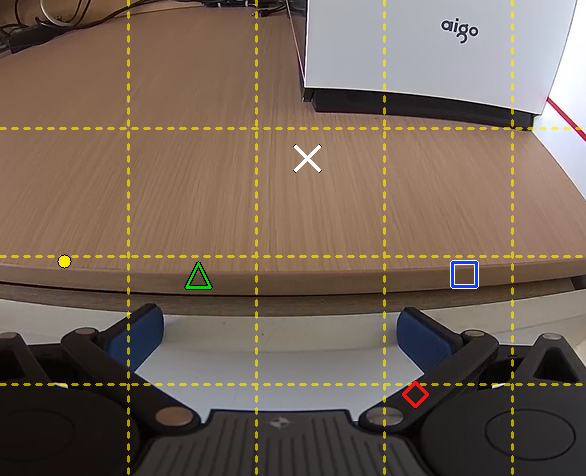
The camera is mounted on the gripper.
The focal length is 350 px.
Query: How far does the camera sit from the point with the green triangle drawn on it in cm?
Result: around 15.4 cm
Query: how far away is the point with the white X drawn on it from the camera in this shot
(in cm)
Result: around 21.2 cm
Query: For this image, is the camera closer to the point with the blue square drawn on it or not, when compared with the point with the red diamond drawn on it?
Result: nope
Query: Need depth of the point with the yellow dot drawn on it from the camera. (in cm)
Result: around 15.1 cm
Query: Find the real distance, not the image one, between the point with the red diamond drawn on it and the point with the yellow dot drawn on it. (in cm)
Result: around 16.4 cm
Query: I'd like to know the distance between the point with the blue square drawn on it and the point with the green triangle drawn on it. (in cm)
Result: around 12.1 cm
